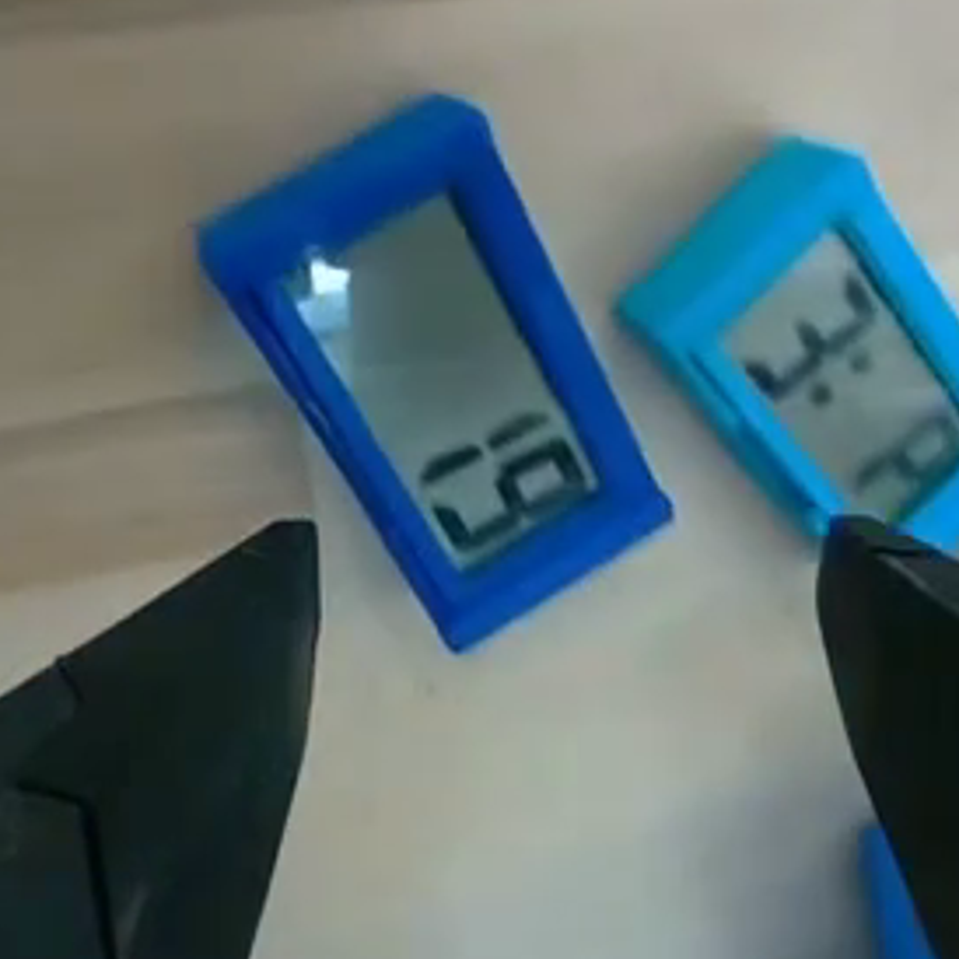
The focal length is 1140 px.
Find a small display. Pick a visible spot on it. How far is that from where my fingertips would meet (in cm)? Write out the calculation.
Where the fingertips would meet: pixel (580, 563), depth ≈ 11.0 cm
Small display: pixel (820, 341), depth ≈ 15.2 cm
Ahead = object depth - fingertip depth = 15.2 - 11.0 = 4.2 cm
Right of the fingertips ≈ 3.6 cm
Down from the fingertips ≈ -2.2 cm
Distance = √(ahead² + right² + down²) = √(4.2² + 3.6² + (-2.2)²) = 6.0 cm
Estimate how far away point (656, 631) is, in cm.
17.7
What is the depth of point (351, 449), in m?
0.134
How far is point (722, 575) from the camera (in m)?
0.177
